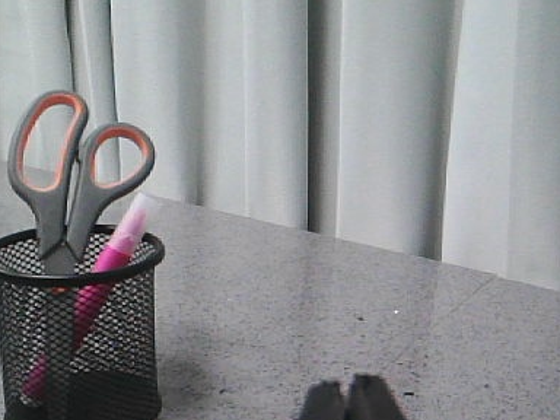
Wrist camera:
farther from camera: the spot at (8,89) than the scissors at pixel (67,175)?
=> Yes.
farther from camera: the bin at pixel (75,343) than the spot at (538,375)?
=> No.
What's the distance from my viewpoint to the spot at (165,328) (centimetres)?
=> 52.0 centimetres.
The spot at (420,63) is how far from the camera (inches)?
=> 26.5 inches.
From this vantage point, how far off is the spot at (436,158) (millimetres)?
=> 698 millimetres.
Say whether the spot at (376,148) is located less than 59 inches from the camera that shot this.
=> Yes.
